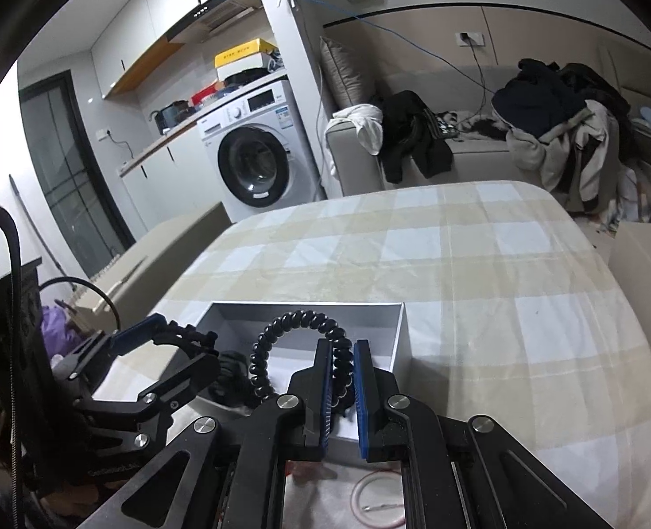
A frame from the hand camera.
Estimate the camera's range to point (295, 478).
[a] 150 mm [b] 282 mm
a

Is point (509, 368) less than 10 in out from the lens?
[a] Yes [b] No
a

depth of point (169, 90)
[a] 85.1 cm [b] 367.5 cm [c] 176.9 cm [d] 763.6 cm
c

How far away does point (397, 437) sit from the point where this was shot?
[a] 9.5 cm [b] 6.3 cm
b

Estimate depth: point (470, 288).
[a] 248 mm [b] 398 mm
a

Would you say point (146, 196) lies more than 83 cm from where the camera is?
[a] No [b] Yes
b

